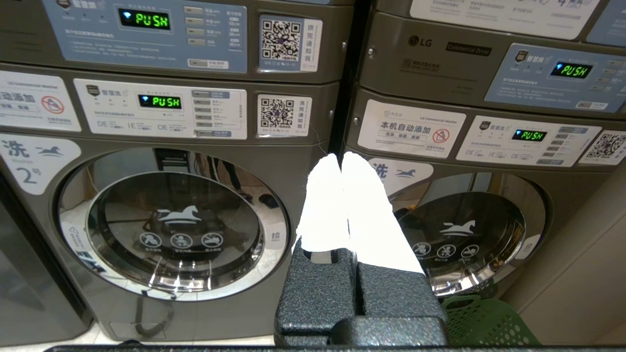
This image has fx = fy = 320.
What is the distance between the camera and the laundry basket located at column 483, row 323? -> 1.127 metres
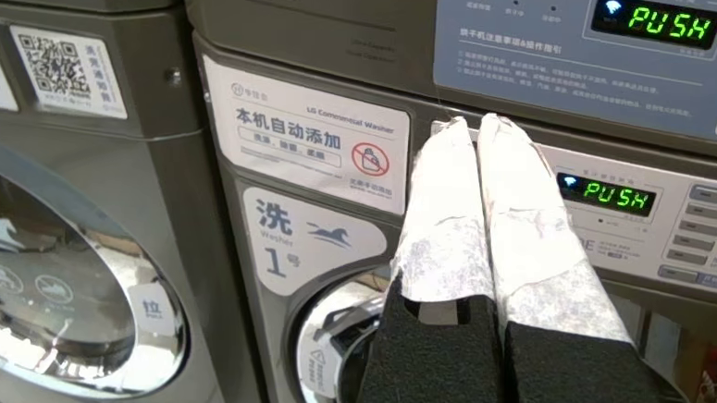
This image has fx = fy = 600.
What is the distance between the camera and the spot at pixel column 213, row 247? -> 0.732 metres
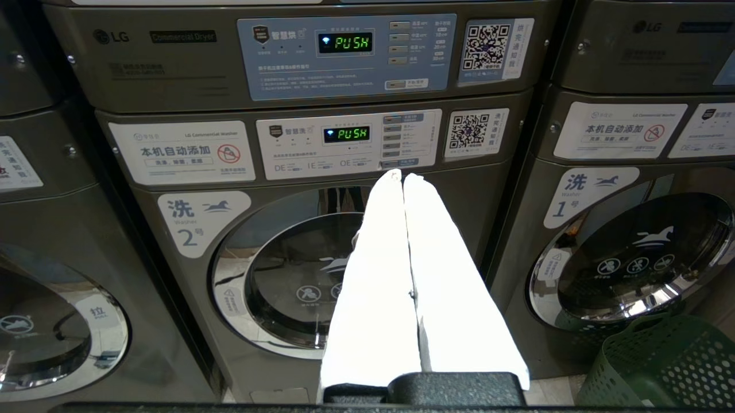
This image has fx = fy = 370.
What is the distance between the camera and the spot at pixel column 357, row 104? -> 0.548 metres
